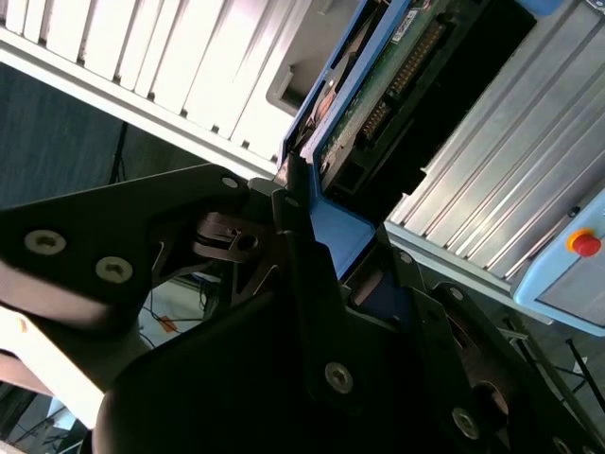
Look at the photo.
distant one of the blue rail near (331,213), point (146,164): Point (146,164).
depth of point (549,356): 185.6 cm.
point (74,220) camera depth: 7.4 cm.
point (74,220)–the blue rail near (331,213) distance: 7.8 cm.
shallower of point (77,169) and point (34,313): Point (34,313).
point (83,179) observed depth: 135.7 cm.
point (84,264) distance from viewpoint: 6.7 cm.
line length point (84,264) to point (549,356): 229.6 cm.
